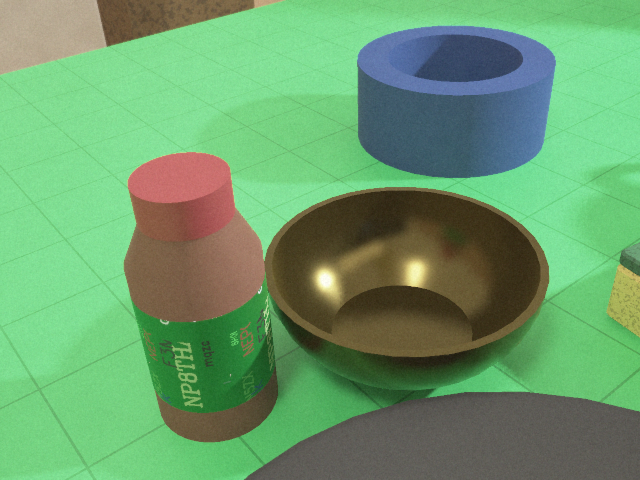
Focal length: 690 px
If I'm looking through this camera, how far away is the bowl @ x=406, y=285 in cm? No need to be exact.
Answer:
30 centimeters.
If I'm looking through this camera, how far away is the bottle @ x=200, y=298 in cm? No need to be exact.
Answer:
20 centimeters.
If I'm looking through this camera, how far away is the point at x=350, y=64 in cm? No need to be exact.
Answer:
52 centimeters.
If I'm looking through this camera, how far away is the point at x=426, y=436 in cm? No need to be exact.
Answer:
21 centimeters.
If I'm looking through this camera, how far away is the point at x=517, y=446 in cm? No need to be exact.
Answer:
21 centimeters.
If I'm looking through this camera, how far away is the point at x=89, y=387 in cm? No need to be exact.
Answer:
26 centimeters.
